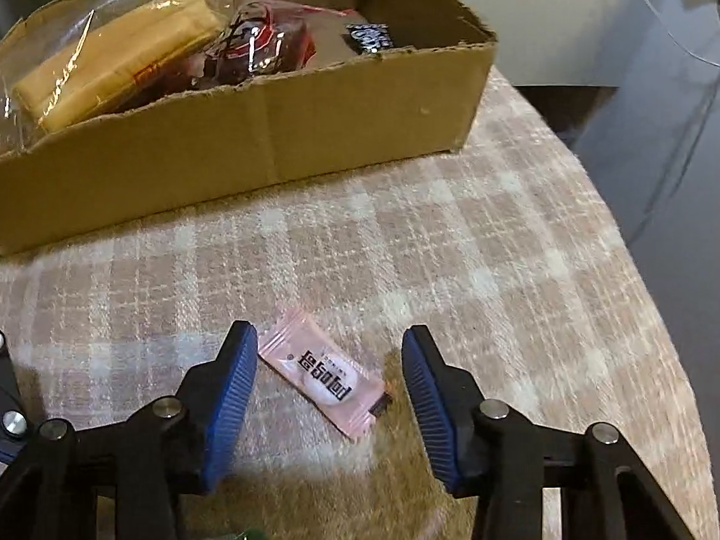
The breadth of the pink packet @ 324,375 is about 20 millimetres.
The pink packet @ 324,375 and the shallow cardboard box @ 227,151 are 88 millimetres apart.
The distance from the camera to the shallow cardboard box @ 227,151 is 142 millimetres.
